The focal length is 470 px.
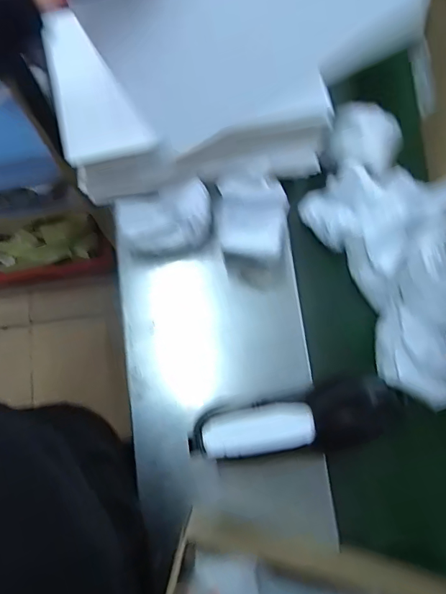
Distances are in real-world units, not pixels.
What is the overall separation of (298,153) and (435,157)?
229mm

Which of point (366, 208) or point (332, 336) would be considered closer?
point (366, 208)

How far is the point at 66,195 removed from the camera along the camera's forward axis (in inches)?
35.77

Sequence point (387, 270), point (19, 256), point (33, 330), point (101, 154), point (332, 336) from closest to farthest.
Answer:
point (101, 154), point (387, 270), point (332, 336), point (19, 256), point (33, 330)

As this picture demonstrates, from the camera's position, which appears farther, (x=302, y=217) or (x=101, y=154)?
(x=302, y=217)

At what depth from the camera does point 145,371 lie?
0.60m

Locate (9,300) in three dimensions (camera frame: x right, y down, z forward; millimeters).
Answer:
(-612, 9, 1331)

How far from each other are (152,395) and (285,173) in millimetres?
334

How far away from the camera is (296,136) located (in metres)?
0.56

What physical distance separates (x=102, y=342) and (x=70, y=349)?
0.310 ft

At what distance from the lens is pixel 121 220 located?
56.7 centimetres

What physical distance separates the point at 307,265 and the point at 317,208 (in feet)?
0.33

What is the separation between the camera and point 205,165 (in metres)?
0.58

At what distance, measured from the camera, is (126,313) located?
610 millimetres

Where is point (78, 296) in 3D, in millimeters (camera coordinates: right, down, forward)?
(-418, -3, 1340)

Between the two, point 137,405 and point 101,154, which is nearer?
point 101,154

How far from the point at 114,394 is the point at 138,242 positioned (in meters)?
0.91

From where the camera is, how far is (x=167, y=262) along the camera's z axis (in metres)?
0.62

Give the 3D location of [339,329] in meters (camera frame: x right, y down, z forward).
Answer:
(0.164, 0.044, 0.656)

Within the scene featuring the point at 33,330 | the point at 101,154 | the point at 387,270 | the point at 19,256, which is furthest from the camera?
the point at 33,330

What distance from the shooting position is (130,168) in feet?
1.89

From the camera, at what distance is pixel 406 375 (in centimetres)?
52.9

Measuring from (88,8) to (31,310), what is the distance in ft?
3.54
